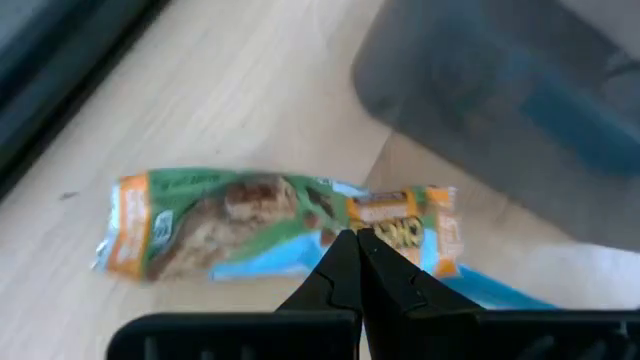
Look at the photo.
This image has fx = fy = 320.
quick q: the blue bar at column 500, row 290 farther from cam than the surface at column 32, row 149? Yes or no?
yes
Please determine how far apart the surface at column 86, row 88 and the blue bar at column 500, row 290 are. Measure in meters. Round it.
0.20 m
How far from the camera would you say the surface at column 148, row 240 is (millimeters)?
109 mm
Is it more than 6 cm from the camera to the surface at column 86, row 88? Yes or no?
yes
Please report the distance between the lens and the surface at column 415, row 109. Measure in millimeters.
156 mm
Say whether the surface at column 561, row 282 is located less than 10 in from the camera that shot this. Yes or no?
yes
